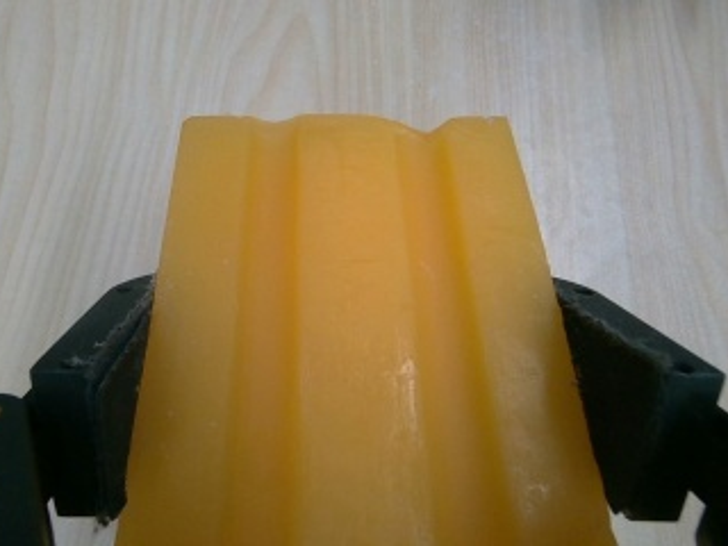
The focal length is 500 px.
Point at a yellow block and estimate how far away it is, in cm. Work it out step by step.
Location: (360, 417)
Edges: (151, 331), (560, 331)
Size in the image = 560 − 151 = 409 px
Physical size ≈ 6.5 cm
Distance = focal length × physical size / size in the image = 500 × 6.5 / 409 = 7.9 cm
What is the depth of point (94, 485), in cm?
6.8
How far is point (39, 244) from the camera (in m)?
0.20
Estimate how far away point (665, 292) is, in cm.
17.8
